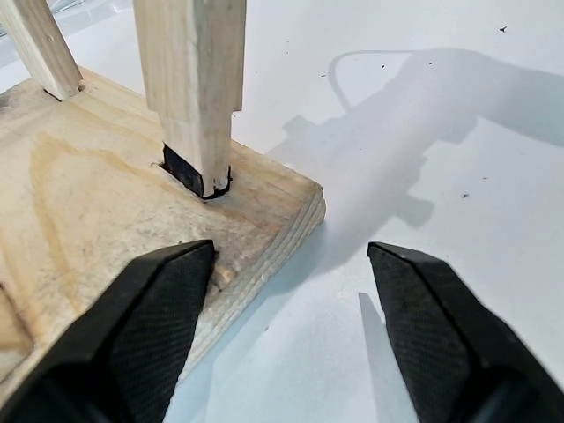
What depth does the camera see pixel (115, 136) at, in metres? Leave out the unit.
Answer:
0.139
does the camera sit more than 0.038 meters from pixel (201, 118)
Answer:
yes
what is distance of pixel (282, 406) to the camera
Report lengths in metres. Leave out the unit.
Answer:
0.097
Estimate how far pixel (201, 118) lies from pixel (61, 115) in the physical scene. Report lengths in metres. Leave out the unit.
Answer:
0.128
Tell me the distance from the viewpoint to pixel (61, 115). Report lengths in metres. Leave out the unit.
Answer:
0.155
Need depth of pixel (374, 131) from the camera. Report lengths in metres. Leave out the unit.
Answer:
0.167
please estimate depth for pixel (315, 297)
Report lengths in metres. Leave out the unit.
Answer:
0.114
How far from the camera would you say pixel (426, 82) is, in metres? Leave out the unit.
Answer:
0.189
